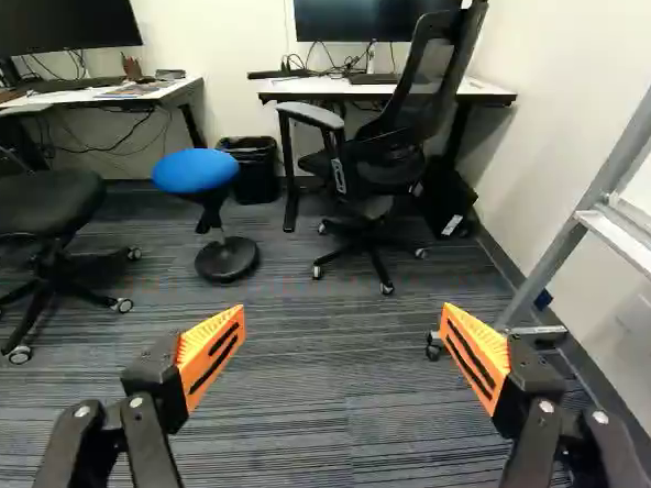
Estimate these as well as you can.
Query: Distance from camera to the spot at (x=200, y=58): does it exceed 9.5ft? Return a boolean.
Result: false
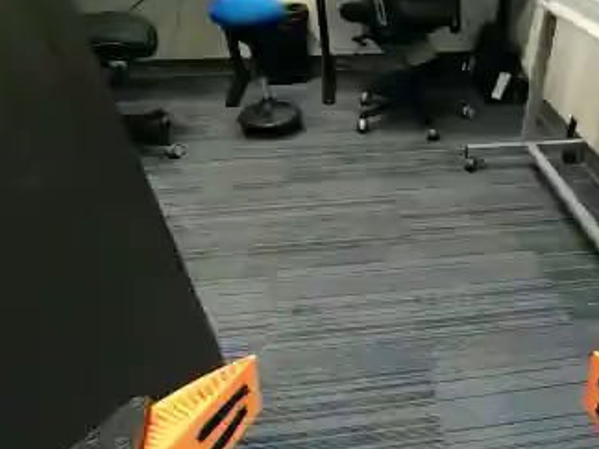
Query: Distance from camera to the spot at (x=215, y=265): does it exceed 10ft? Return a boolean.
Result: false
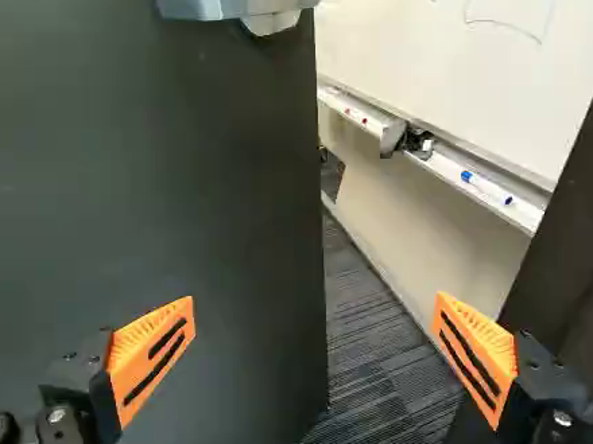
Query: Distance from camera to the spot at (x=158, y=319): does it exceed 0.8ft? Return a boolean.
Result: false
